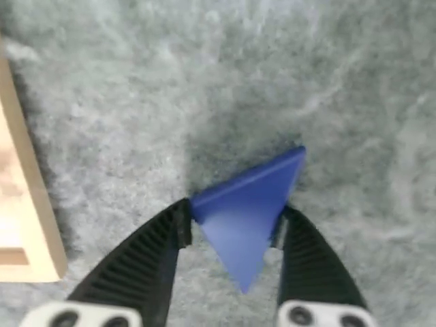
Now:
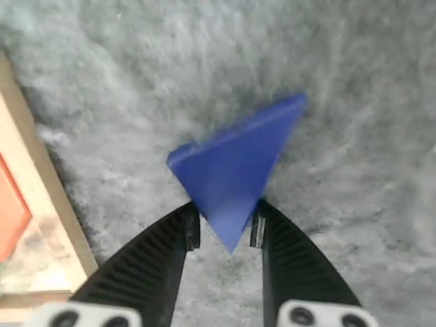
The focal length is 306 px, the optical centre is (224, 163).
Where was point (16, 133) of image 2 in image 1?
out of view
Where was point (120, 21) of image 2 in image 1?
out of view
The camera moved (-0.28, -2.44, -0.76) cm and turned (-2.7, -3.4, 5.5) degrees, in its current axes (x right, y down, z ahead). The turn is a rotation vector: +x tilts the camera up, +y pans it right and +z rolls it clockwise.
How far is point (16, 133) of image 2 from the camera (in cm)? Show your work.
Match in image 1: out of view, so can't triangulate
Estimated depth ≈ 10.3 cm
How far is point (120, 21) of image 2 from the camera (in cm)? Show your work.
Match in image 1: out of view, so can't triangulate
Estimated depth ≈ 9.3 cm
